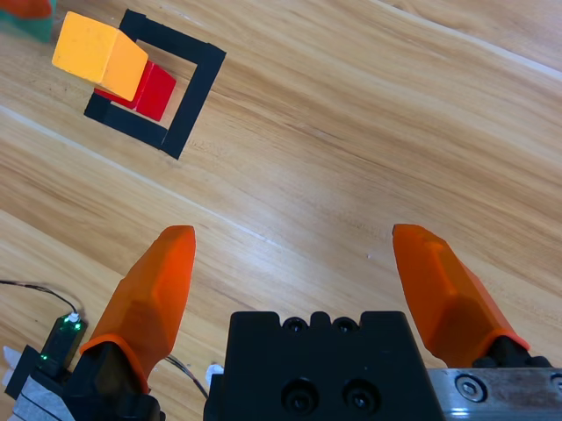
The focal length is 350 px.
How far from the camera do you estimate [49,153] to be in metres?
0.321

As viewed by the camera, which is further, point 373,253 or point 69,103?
point 69,103

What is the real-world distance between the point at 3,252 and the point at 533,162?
481 millimetres

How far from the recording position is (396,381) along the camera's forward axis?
0.068 m

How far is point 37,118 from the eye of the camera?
0.321m

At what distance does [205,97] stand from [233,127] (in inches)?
1.42

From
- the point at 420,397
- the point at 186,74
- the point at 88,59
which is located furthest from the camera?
the point at 186,74

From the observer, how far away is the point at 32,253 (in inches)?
12.90

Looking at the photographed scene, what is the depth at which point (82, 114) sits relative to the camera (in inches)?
12.41

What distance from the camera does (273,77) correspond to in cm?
29.1

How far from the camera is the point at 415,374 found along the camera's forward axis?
0.229 feet

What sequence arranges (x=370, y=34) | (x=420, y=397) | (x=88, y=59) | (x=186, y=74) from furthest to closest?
(x=186, y=74)
(x=370, y=34)
(x=88, y=59)
(x=420, y=397)

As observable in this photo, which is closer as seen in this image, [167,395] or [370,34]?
[370,34]

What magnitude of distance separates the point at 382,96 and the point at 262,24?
0.119 meters

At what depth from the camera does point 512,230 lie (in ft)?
0.895

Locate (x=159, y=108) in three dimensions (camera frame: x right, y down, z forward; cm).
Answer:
(-10.5, -9.5, 29.6)

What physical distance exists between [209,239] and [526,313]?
0.884ft

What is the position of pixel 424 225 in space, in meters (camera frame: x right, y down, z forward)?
(0.118, 0.007, 0.281)

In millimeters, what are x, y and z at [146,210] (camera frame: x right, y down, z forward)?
(-122, -7, 311)

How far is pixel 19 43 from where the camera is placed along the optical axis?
32.0 centimetres

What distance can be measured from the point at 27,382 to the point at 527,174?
1.536 feet

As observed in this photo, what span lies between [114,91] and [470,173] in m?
0.277

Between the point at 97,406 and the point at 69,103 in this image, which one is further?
the point at 69,103
